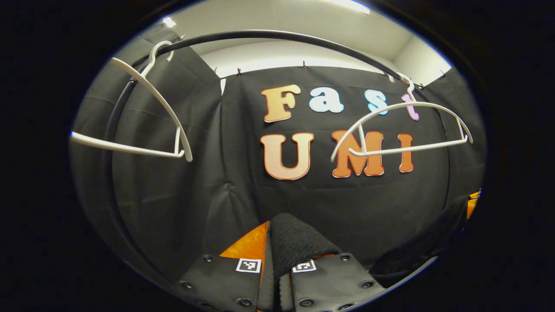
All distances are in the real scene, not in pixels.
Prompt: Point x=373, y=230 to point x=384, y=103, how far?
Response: 1053 mm

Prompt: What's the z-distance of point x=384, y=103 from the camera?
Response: 732 mm

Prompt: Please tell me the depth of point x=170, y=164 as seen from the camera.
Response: 499 mm

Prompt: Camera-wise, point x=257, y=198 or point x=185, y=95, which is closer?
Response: Point x=185, y=95

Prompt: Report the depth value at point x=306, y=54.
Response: 1005 mm

